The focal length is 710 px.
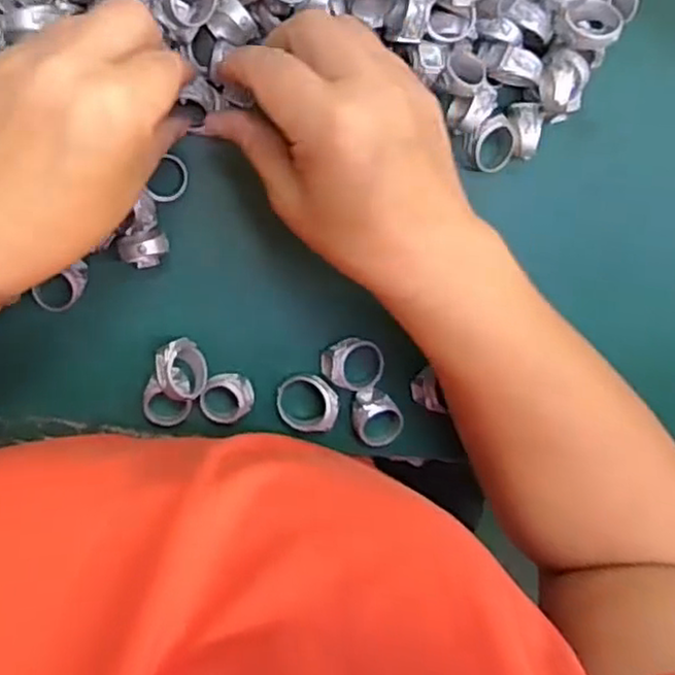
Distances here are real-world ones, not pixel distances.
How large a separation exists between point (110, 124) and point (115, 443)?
0.135 metres

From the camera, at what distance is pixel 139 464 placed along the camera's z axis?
278 millimetres

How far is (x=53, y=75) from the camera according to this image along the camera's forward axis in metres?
0.215

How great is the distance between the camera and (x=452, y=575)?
26.6 centimetres

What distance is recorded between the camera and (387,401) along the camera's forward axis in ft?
1.207

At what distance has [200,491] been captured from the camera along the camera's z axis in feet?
0.879

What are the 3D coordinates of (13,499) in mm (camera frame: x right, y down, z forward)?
(-113, 55, 244)

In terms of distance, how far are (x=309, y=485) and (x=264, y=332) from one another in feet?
0.296

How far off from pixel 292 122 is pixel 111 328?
0.143 meters

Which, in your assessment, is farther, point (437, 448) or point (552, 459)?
point (437, 448)

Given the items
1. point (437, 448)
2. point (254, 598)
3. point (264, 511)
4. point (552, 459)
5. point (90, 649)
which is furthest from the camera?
point (437, 448)

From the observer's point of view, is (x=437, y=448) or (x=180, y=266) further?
(x=437, y=448)

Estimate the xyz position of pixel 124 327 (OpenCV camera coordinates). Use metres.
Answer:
(-0.104, -0.006, 0.335)

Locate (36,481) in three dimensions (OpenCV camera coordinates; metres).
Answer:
(-0.110, 0.051, 0.256)

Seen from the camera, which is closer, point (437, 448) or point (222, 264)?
point (222, 264)

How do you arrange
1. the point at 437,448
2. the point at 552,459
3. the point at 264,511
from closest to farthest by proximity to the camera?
the point at 264,511 < the point at 552,459 < the point at 437,448

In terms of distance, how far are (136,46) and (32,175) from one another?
2.48 inches

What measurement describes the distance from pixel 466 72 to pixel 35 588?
0.898 ft

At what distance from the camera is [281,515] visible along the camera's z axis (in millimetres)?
270

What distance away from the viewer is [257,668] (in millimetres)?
226

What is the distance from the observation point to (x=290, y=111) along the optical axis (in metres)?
0.252

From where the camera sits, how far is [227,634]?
0.230 metres

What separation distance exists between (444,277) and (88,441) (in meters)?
0.158
